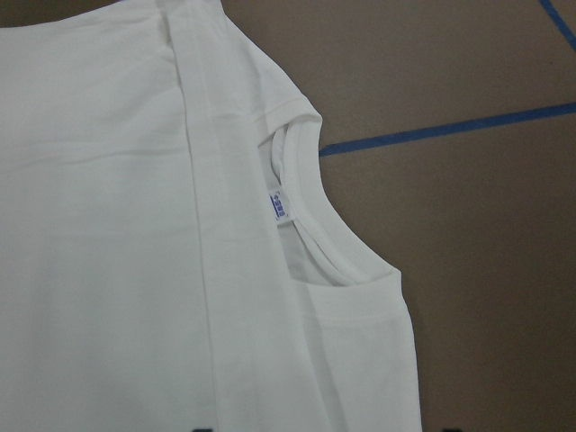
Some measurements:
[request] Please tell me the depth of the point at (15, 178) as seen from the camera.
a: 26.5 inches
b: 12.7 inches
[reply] b: 12.7 inches
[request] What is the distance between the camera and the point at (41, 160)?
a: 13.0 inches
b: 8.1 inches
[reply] a: 13.0 inches
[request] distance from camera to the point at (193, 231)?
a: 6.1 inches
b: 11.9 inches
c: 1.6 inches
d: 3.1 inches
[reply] b: 11.9 inches
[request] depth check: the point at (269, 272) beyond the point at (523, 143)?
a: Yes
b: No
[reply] b: No
